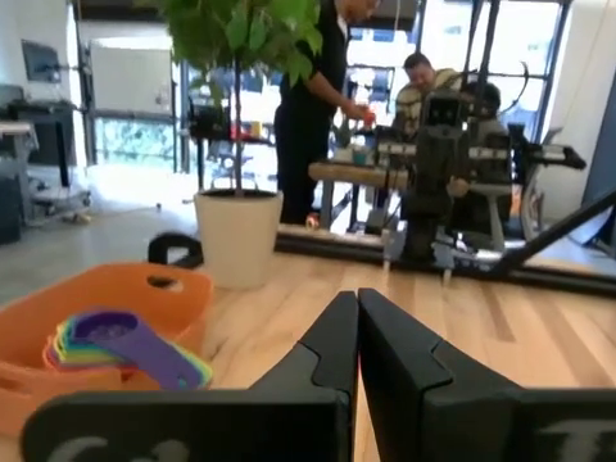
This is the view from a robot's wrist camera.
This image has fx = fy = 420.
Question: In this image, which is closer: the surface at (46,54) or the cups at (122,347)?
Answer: cups at (122,347)

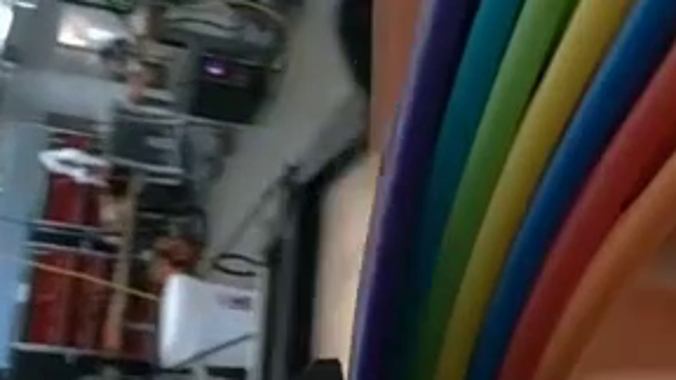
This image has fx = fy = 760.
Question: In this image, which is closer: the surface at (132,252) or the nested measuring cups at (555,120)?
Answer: nested measuring cups at (555,120)

